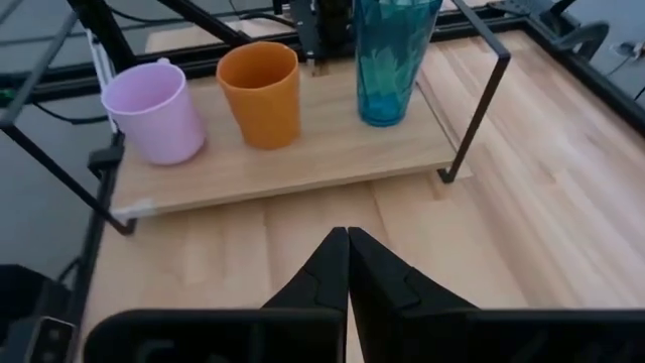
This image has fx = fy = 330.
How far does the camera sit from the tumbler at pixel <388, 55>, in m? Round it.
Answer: Approx. 0.33 m
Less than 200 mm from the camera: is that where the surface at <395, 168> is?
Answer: No
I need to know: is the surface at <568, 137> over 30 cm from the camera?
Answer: Yes
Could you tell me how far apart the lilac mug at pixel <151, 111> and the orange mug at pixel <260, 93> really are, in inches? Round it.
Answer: Approx. 4 in
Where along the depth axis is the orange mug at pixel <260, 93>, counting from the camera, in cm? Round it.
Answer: Approx. 33 cm
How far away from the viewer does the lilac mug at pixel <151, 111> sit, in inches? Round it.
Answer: Approx. 13 in
